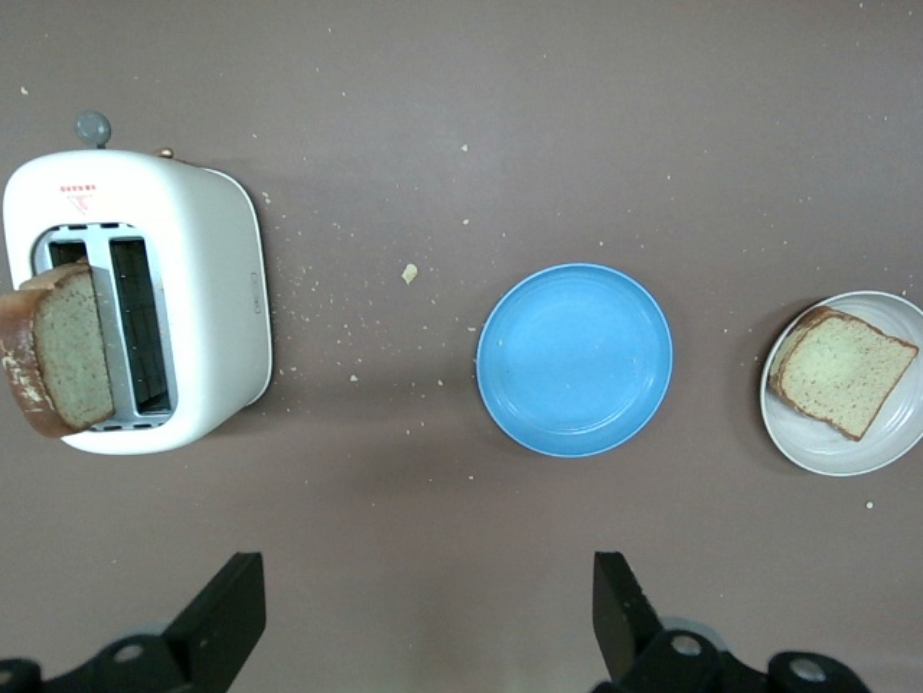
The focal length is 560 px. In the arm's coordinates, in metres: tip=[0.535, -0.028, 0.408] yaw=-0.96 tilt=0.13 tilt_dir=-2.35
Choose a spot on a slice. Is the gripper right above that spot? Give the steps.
Slice: at (52, 350)
Where the gripper would land: (446, 327)
Gap right in the picture: about -0.244 m
Gap up in the picture: about 0.028 m (measured parallel to the ground, though from here the point appears below the landing spot)
Picture right, in the arm's axes = (cos(yaw), sin(yaw)) = (cos(-0.96), sin(-0.96)) = (0.574, -0.819)
Picture up, in the arm's axes = (-sin(yaw), cos(yaw)) = (0.819, 0.574)
Move = gap right * picture right + gap up * picture up = -0.244 * (0.574, -0.819) + 0.028 * (0.819, 0.574) = (-0.117, 0.216) m
Target = tip + move = (0.535, -0.028) + (-0.117, 0.216) = (0.418, 0.188) m
Distance to move = sqrt((-0.117)^2 + 0.216^2) = 0.246 m
Lined up (within 0.02 m)? 0.246 >= 0.02, so no
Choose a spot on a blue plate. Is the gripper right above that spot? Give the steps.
Blue plate: at (574, 350)
Where the gripper would land: (446, 327)
Gap right in the picture: about 0.132 m
Gap up in the picture: about -0.026 m
Picture right, in the arm's axes = (cos(yaw), sin(yaw)) = (cos(-0.96), sin(-0.96)) = (0.574, -0.819)
Picture up, in the arm's axes = (-sin(yaw), cos(yaw)) = (0.819, 0.574)
Move = gap right * picture right + gap up * picture up = 0.132 * (0.574, -0.819) + (-0.026) * (0.819, 0.574) = (0.054, -0.123) m
Target = tip + move = (0.535, -0.028) + (0.054, -0.123) = (0.589, -0.151) m
Distance to move = sqrt(0.054^2 + (-0.123)^2) = 0.134 m
Lined up (within 0.02 m)? 0.134 >= 0.02, so no
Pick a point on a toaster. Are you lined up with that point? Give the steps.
Toaster: at (165, 230)
Where the gripper would land: (446, 327)
Gap right in the picture: about -0.195 m
Gap up in the picture: about 0.100 m
Picture right, in the arm's axes = (cos(yaw), sin(yaw)) = (cos(-0.96), sin(-0.96)) = (0.574, -0.819)
Picture up, in the arm's axes = (-sin(yaw), cos(yaw)) = (0.819, 0.574)
Move = gap right * picture right + gap up * picture up = -0.195 * (0.574, -0.819) + 0.100 * (0.819, 0.574) = (-0.030, 0.217) m
Target = tip + move = (0.535, -0.028) + (-0.030, 0.217) = (0.505, 0.189) m
Distance to move = sqrt((-0.030)^2 + 0.217^2) = 0.219 m
Lined up (within 0.02 m)? 0.219 >= 0.02, so no
